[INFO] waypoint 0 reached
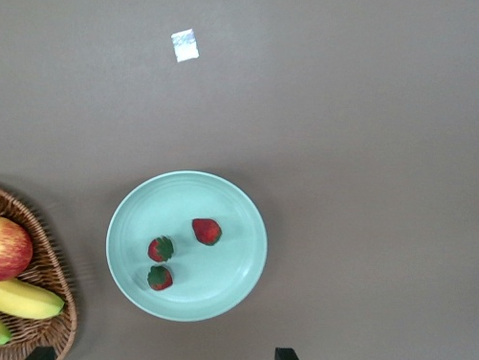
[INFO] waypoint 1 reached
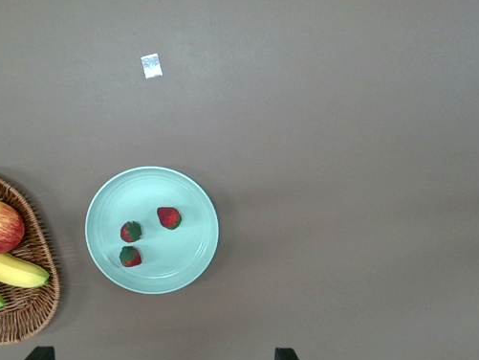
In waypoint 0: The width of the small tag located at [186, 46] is 1.1 inches.
